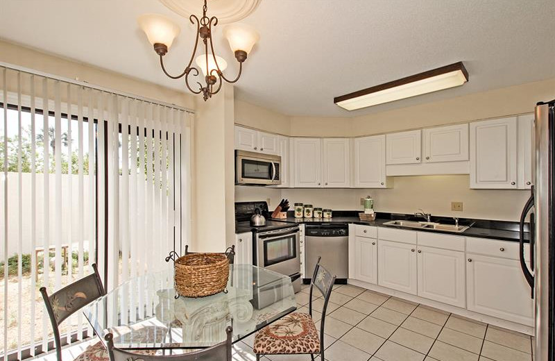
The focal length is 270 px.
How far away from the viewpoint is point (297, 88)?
3.07 metres

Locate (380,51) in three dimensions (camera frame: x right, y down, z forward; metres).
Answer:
(0.84, -1.05, 2.23)

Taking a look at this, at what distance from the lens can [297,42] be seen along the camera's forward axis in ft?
6.84

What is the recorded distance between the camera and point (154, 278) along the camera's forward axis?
2.13 metres

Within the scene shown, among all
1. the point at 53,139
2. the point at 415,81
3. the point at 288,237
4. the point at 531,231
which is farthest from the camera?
the point at 288,237

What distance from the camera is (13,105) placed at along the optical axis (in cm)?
210

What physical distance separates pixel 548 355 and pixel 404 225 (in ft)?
8.10

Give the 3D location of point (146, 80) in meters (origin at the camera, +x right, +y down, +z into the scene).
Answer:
(-1.35, -1.03, 2.81)

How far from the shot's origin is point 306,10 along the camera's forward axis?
170cm

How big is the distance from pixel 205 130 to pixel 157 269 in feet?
5.21

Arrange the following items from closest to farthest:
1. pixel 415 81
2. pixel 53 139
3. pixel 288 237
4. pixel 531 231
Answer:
pixel 531 231 < pixel 53 139 < pixel 415 81 < pixel 288 237

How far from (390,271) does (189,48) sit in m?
3.29

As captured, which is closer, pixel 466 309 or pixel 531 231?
pixel 531 231

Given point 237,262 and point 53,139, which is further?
point 237,262

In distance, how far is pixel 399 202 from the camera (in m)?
4.01

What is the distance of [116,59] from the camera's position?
2.34 m

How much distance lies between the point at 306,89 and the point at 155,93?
5.44ft

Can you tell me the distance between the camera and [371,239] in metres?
3.60

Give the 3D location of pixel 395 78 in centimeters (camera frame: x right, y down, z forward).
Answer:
(120, -104, 280)

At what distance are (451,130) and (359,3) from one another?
7.80 feet

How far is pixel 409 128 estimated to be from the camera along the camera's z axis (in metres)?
3.70

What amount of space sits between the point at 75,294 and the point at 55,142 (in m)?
1.28

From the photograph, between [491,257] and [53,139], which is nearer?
[53,139]
